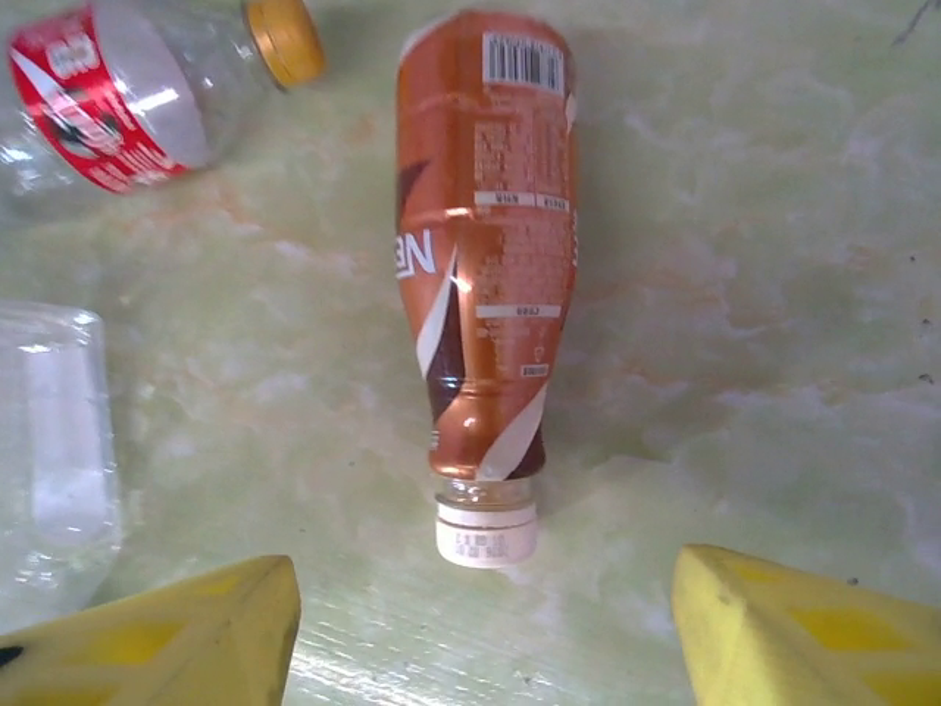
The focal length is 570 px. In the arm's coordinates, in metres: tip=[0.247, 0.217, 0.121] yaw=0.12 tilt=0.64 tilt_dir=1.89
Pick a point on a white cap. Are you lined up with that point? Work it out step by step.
White cap: pixel (475, 537)
Spot straight below the gripper: (525, 524)
Error right in the image ≈ -0.014 m
Error up in the image ≈ -0.003 m
Image right, in the arm's axes = (cos(yaw), sin(yaw)) = (cos(0.12), sin(0.12)) = (0.993, 0.120)
Image up, in the arm's axes = (-sin(yaw), cos(yaw)) = (-0.120, 0.993)
Move = error right × image right + error up × image up = -0.014 × (0.993, 0.120) + (-0.003) × (-0.120, 0.993) = (-0.014, -0.005) m
Goal = tip + move = (0.247, 0.217) + (-0.014, -0.005) = (0.233, 0.212) m
Length of the move = √((-0.014)² + (-0.005)²) = 0.015 m
Lined up (within 0.02 m)? 0.015 < 0.02, so yes
